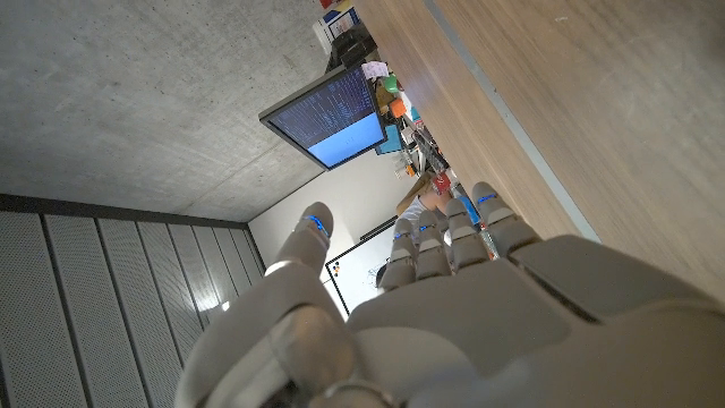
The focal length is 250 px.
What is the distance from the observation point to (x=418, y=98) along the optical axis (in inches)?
19.05

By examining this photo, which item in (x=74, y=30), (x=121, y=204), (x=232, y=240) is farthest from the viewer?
(x=232, y=240)

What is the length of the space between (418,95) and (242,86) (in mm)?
1070

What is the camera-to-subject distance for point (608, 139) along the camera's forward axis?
162 mm

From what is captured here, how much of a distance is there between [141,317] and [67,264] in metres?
0.375

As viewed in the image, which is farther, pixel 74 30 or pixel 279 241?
pixel 279 241

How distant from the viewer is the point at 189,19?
87.7cm

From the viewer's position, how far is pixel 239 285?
2.032m

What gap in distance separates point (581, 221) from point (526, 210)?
84 mm

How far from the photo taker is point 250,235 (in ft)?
8.217

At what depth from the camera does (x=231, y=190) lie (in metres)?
1.933

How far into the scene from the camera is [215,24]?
0.929 m

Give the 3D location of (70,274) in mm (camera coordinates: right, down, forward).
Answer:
(-1319, 241, 1131)

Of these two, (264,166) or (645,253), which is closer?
(645,253)

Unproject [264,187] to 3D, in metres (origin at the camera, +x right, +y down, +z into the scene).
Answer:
(-0.845, -0.227, 2.139)

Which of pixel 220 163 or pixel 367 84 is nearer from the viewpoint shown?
pixel 367 84

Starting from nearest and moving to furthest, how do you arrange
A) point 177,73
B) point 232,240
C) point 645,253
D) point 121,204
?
1. point 645,253
2. point 177,73
3. point 121,204
4. point 232,240

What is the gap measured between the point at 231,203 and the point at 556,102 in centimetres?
226.1

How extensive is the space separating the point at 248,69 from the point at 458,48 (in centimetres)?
116.9

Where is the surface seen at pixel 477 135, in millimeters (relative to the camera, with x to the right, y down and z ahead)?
(150, -98, 332)

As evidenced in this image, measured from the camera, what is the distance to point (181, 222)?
6.022 ft

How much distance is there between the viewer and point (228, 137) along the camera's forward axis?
144.6 centimetres

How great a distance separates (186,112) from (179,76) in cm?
18.8
